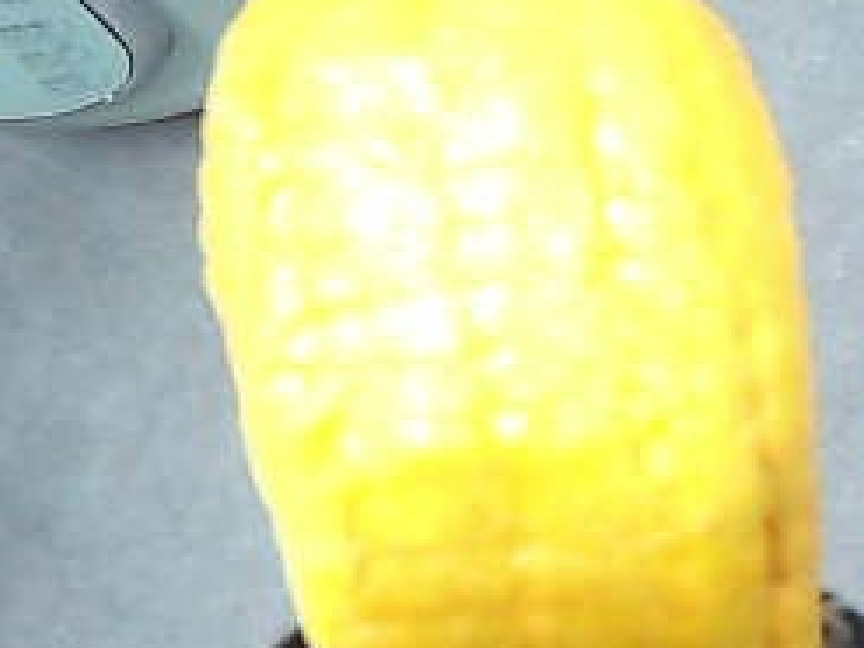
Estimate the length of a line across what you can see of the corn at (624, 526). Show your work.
Real size ≈ 3.6 cm
Endpoints: (284, 553), (814, 512)
Apparent size = √((814 − 284)² + (553 − 512)²) = 532 px
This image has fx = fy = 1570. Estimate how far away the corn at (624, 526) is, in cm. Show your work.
Distance = focal length × real size ÷ apparent size = 1570 × 3.6 ÷ 532 = 10.6 cm
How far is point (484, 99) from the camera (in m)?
0.100
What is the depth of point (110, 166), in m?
0.474
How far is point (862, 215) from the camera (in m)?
0.442
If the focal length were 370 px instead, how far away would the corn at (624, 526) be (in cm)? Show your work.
Distance = focal length × real size ÷ apparent size = 370 × 3.6 ÷ 532 = 2.5 cm
